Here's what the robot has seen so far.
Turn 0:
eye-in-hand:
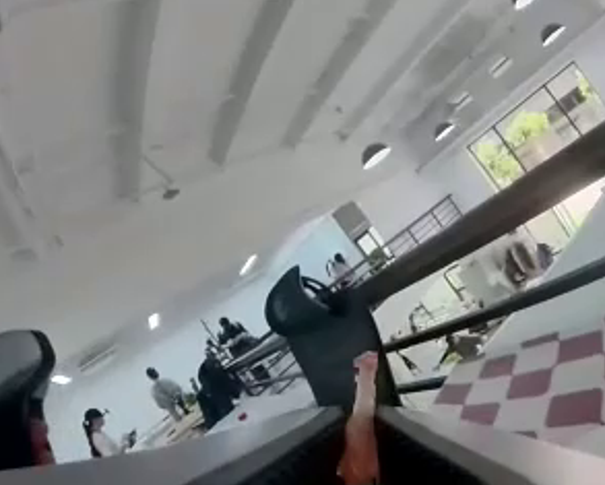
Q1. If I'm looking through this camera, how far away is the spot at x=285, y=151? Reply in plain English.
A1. 557 centimeters or so.

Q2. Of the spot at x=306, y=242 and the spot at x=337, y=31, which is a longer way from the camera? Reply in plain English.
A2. The farther one is the spot at x=306, y=242.

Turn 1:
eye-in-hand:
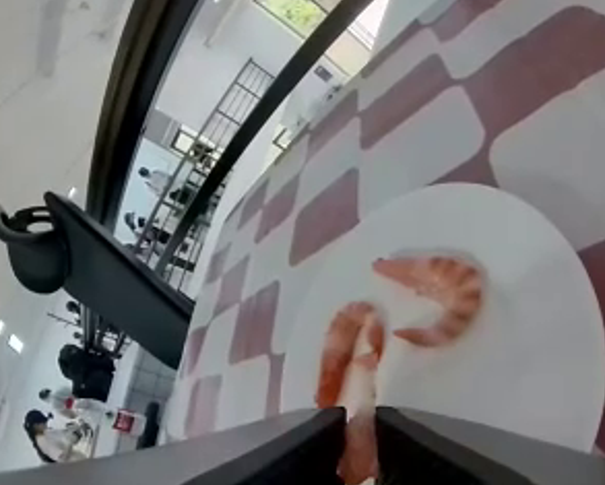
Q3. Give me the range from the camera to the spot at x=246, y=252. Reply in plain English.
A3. It's roughly 38 centimeters from the lens.

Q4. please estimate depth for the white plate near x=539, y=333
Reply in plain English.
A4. Depth: 7 centimeters.

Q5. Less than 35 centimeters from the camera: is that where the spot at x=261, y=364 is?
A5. yes

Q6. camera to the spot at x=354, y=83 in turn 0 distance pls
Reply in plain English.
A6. Close to 483 centimeters.

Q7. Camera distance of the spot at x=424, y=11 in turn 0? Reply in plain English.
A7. 382 centimeters or so.

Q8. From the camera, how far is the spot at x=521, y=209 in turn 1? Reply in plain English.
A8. Estimated at 9 centimeters.

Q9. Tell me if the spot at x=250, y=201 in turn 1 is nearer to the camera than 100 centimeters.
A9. yes

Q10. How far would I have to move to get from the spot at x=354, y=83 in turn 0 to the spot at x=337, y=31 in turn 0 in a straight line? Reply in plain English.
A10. Close to 116 centimeters.

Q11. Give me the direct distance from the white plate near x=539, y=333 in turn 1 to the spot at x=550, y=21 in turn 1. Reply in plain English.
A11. Around 17 centimeters, point to point.

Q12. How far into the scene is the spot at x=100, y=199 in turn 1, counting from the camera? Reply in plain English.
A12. Roughly 67 centimeters.

